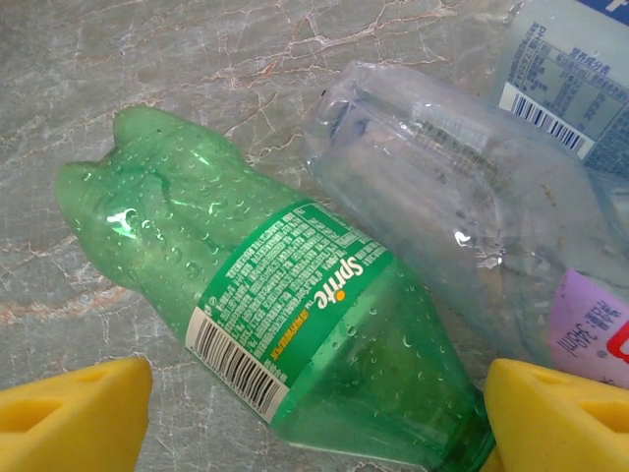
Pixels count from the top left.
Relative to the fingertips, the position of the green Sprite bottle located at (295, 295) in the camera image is higher.
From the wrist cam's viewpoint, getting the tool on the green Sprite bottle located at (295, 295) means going up.
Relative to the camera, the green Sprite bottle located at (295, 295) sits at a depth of 9 cm.
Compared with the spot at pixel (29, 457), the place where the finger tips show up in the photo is higher.
